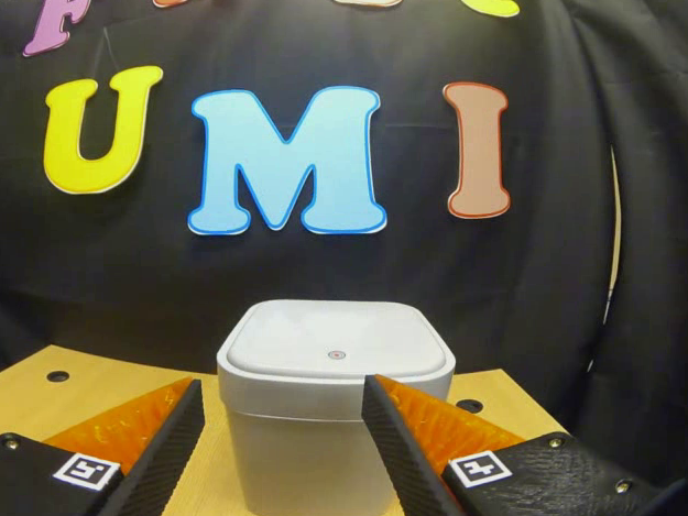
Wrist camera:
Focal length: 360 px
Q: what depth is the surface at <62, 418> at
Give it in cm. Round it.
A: 39 cm
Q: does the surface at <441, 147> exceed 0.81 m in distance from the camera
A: No
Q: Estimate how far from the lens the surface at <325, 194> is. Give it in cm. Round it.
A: 58 cm
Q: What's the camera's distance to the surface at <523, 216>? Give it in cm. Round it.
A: 67 cm
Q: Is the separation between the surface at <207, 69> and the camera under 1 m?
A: Yes
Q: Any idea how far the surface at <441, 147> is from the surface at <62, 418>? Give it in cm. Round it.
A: 88 cm
